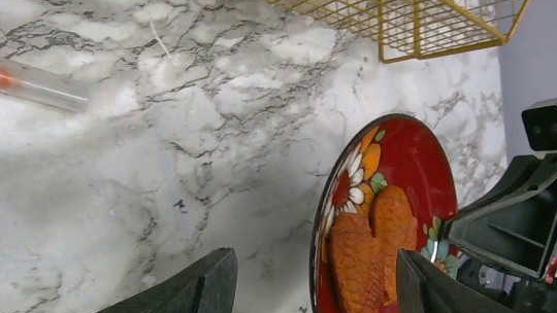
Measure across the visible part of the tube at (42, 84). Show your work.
Physical size ≈ 1.5 cm
Edge pixels: (38, 103), (46, 71)
Size in pixels = √((46 - 38)² + (103 - 71)²) = 33 px
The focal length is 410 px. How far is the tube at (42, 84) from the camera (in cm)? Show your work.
Depth = focal length × physical size / size in pixels = 410 × 1.5 / 33 = 18.6 cm
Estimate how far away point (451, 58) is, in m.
0.51
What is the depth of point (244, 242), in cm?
27.9
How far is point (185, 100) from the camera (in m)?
0.24
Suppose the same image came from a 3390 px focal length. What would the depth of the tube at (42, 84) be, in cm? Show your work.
Depth = focal length × physical size / size in pixels = 3390 × 1.5 / 33 = 154.1 cm
